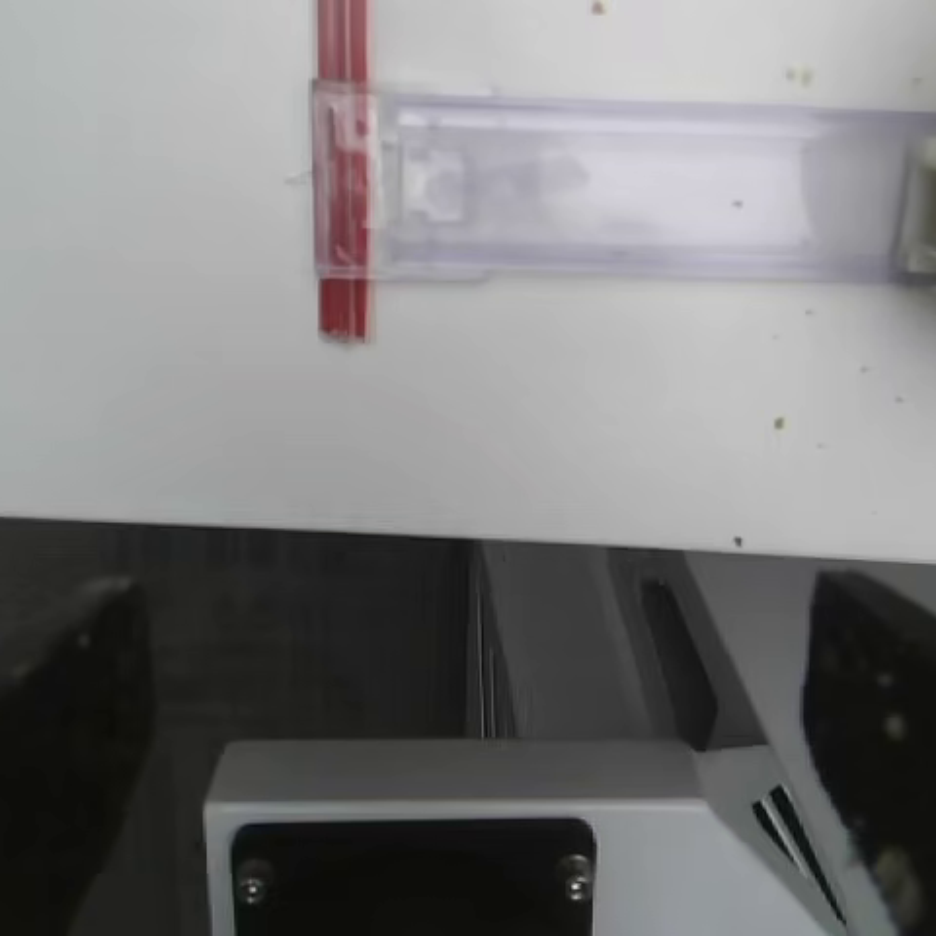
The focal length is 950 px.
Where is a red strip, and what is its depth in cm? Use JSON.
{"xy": [342, 166], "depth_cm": 20.0}
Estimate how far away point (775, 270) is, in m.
0.206
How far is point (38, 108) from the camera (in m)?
0.197
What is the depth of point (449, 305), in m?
0.209
